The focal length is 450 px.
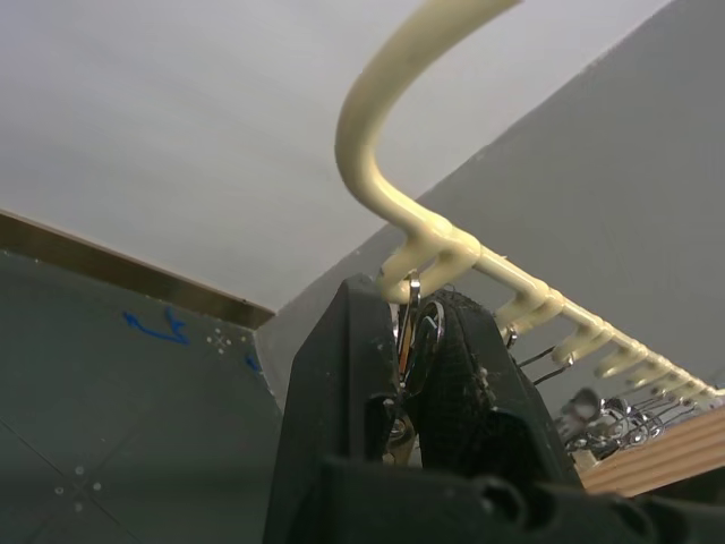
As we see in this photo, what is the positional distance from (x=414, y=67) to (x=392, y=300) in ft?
0.142

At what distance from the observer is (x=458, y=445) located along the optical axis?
6.6cm

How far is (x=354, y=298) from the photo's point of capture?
0.273 feet

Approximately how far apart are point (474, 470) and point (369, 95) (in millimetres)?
61

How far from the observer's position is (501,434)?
0.207 feet

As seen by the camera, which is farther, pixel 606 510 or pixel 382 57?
pixel 382 57

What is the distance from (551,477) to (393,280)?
0.044 meters

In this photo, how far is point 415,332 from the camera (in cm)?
8.6

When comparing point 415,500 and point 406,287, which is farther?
point 406,287

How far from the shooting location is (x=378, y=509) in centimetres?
4.7

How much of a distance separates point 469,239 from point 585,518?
52mm

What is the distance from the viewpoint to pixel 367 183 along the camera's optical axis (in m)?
0.079

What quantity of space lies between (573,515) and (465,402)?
22 mm

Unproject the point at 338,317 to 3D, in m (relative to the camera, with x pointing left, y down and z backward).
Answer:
(0.004, 0.008, -0.080)

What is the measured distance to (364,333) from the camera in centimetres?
7.4

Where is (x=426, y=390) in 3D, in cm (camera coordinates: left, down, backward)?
(-1.2, 2.0, -7.9)

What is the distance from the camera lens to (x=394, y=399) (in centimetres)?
6.5

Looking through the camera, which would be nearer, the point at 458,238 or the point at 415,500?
the point at 415,500

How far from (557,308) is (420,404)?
0.208 ft

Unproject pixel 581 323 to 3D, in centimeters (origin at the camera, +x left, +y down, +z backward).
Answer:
(-7.1, 1.6, -14.1)

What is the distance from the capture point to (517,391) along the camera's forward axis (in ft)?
0.219
